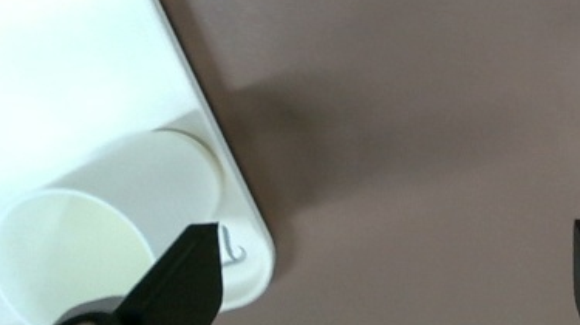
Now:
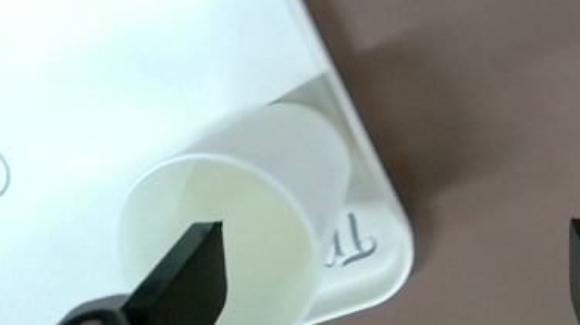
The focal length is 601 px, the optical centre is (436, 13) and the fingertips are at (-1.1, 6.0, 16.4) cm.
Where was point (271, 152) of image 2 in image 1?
[129, 185]
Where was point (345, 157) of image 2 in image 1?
[214, 180]
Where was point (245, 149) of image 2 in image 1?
[105, 185]
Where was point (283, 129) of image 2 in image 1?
[152, 160]
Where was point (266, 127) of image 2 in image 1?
[137, 159]
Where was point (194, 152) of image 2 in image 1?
[57, 187]
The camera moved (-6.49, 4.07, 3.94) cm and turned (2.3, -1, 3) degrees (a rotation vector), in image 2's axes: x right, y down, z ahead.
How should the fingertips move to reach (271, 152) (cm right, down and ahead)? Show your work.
Same point in image 1: (129, 185)
Lens distortion: small
Corrected for the turn = (129, 185) rotated by (-2.3, 1, -3) degrees = (148, 226)
Shift in x = 148 - 271 = -123 px
Pixels from centre = 148 - 436 = -288 px
Depth = (focal length × move right - pixels from centre × move ahead) / shift = (601 × (-6.49) - (-288) × 3.94) / (-123) = (-3900.49 - (-1134.72)) / (-123) = -2765.77 / (-123) = 22.5 cm
Right of the camera = (x - centre x) × depth / focal length = (271 - 436) × 22.5 / 601 = -6.2 cm
Down from the camera = (y - centre y) × depth / focal length = (152 - 13) × 22.5 / 601 = 5.2 cm
Offset = (right, down, depth) - fingertips = (-6.2, 5.2, 22.5) - (-1.1, 6.0, 16.4) = (-5.1, -0.8, 6.1) cm
Is that point where the fingertips would close? no
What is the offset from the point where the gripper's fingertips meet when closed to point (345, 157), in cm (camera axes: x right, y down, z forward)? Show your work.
Same point in image 1: (214, 180)
Lens distortion: small
Corrected for the turn = (214, 180) rotated by (-2.3, 1, -3) degrees = (233, 216)
Shift in x = 233 - 345 = -112 px
Pixels from centre = 233 - 436 = -203 px
Depth = (focal length × move right - pixels from centre × move ahead) / shift = (601 × (-6.49) - (-203) × 3.94) / (-112) = (-3900.49 - (-799.82)) / (-112) = -3100.67 / (-112) = 27.7 cm
Right of the camera = (x - centre x) × depth / focal length = (345 - 436) × 27.7 / 601 = -4.2 cm
Down from the camera = (y - centre y) × depth / focal length = (157 - 13) × 27.7 / 601 = 6.6 cm
Offset = (right, down, depth) - fingertips = (-4.2, 6.6, 27.7) - (-1.1, 6.0, 16.4) = (-3.1, 0.6, 11.3) cm
Is that point where the fingertips would close? no
